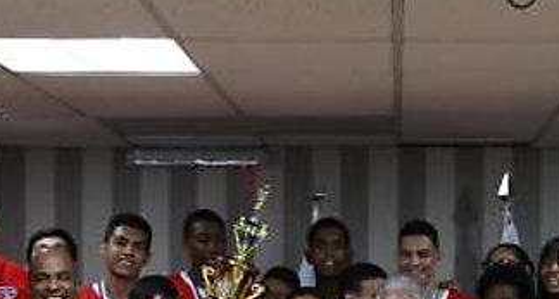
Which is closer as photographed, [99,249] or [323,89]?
[323,89]

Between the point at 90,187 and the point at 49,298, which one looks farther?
the point at 90,187

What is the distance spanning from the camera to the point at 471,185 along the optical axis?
27.3 ft

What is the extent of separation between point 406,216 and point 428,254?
7.80ft

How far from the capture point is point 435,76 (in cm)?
566

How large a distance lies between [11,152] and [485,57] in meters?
4.15

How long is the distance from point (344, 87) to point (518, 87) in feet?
2.45

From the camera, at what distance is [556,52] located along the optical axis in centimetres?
503

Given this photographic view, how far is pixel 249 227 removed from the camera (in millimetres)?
6598

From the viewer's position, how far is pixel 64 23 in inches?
181

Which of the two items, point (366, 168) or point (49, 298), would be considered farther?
point (366, 168)

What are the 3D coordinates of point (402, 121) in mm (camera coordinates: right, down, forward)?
(641, -144, 7226)

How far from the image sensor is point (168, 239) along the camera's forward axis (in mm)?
8418

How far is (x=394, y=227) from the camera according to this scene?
8342 mm

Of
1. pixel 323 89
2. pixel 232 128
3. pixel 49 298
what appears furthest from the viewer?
pixel 232 128

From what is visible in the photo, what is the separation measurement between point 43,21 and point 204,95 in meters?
1.82

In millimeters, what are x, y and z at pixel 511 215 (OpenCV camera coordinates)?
(1361, 383, 8087)

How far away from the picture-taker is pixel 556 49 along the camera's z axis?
195 inches

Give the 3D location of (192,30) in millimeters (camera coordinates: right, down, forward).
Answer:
(-290, -398, 4721)

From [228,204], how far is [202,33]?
370cm

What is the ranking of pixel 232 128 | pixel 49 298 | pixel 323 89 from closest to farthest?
1. pixel 49 298
2. pixel 323 89
3. pixel 232 128

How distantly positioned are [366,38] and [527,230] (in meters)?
3.78

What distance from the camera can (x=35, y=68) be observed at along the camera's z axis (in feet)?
18.3
